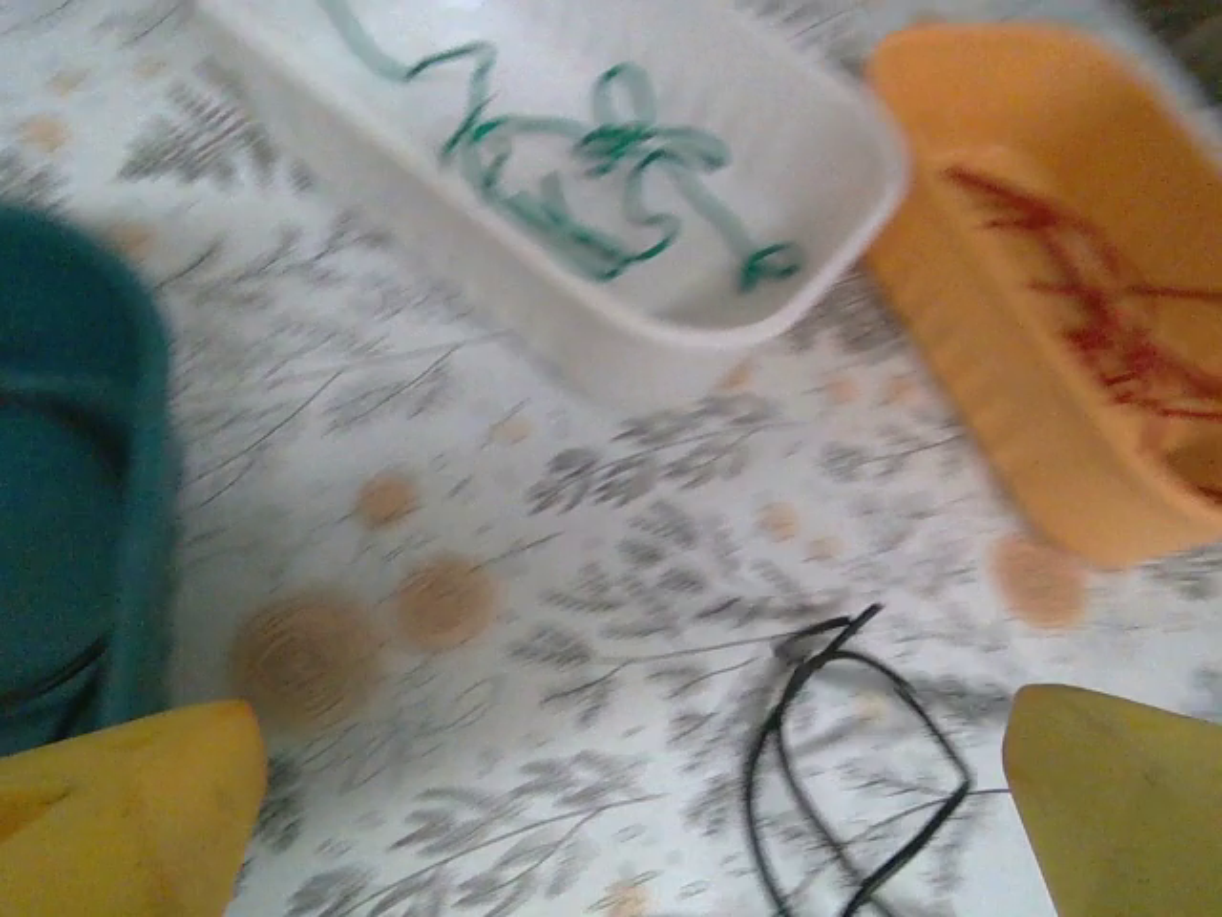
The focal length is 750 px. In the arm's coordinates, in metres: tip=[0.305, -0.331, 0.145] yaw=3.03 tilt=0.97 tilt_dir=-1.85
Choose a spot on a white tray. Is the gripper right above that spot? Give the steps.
White tray: pixel (646, 339)
Where the gripper would land: (516, 805)
Offset right in the picture ~ 0.022 m
Offset up in the picture ~ 0.115 m
Picture right, in the arm's axes = (cos(yaw), sin(yaw)) = (cos(3.03), sin(3.03)) = (-0.994, 0.111)
Picture up, in the arm's axes = (-sin(yaw), cos(yaw)) = (-0.111, -0.994)
Move = offset right * picture right + offset up * picture up = 0.022 * (-0.994, 0.111) + 0.115 * (-0.111, -0.994) = (-0.035, -0.112) m
Target = tip + move = (0.305, -0.331) + (-0.035, -0.112) = (0.270, -0.443) m
Length of the move = sqrt((-0.035)**2 + (-0.112)**2) = 0.117 m
Lined up (within 0.02 m)? 0.117 >= 0.02, so no
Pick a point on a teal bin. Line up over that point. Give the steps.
Teal bin: pixel (86, 444)
Where the gripper would land: (516, 805)
Offset right in the picture ~ -0.133 m
Offset up in the picture ~ 0.095 m
Picture right, in the arm's axes = (cos(yaw), sin(yaw)) = (cos(3.03), sin(3.03)) = (-0.994, 0.111)
Picture up, in the arm's axes = (-sin(yaw), cos(yaw)) = (-0.111, -0.994)
Move = offset right * picture right + offset up * picture up = -0.133 * (-0.994, 0.111) + 0.095 * (-0.111, -0.994) = (0.122, -0.109) m
Target = tip + move = (0.305, -0.331) + (0.122, -0.109) = (0.427, -0.440) m
Length of the move = sqrt(0.122**2 + (-0.109)**2) = 0.164 m
Lined up before the move (within 0.02 m)? 0.164 >= 0.02, so no
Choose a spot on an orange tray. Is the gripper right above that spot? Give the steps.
Orange tray: pixel (1045, 262)
Where the gripper would land: (516, 805)
Offset right in the picture ~ 0.239 m
Offset up in the picture ~ 0.238 m
Picture right, in the arm's axes = (cos(yaw), sin(yaw)) = (cos(3.03), sin(3.03)) = (-0.994, 0.111)
Picture up, in the arm's axes = (-sin(yaw), cos(yaw)) = (-0.111, -0.994)
Move = offset right * picture right + offset up * picture up = 0.239 * (-0.994, 0.111) + 0.238 * (-0.111, -0.994) = (-0.264, -0.210) m
Target = tip + move = (0.305, -0.331) + (-0.264, -0.210) = (0.041, -0.541) m
Length of the move = sqrt((-0.264)**2 + (-0.210)**2) = 0.337 m
Lined up (within 0.02 m)? 0.337 >= 0.02, so no
